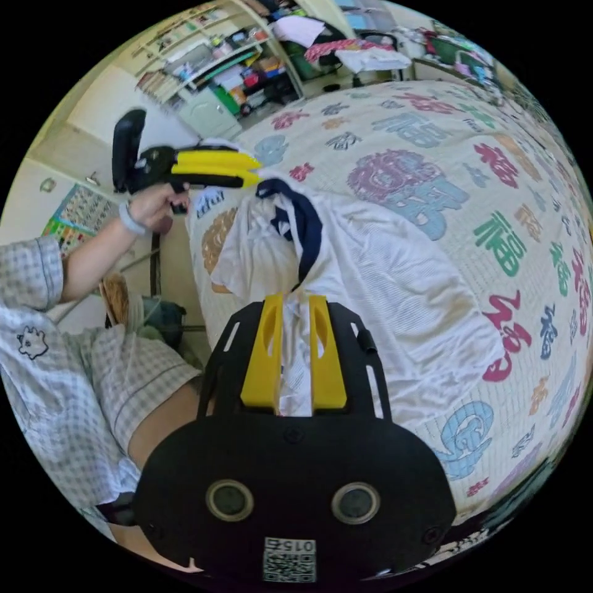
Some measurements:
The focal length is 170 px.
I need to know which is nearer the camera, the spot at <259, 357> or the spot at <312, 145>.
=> The spot at <259, 357>.
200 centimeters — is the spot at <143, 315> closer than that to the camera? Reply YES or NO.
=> YES.
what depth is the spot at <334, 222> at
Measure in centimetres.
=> 24.8 centimeters.
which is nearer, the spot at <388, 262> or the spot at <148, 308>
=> The spot at <388, 262>.
